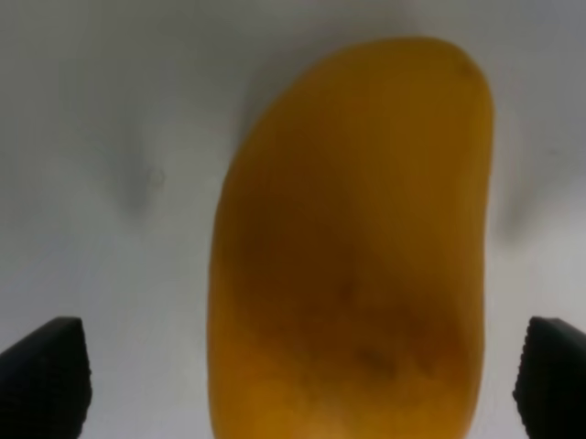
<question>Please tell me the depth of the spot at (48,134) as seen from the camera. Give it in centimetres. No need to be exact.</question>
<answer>Around 16cm.</answer>
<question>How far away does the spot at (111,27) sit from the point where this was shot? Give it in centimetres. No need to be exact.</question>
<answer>Around 15cm.</answer>
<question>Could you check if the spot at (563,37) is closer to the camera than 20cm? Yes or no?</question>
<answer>Yes.</answer>
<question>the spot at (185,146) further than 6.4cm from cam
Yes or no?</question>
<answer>Yes.</answer>
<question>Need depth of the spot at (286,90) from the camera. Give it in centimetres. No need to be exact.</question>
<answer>Around 15cm.</answer>
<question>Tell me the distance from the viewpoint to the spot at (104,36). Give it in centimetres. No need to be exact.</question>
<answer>Around 15cm.</answer>
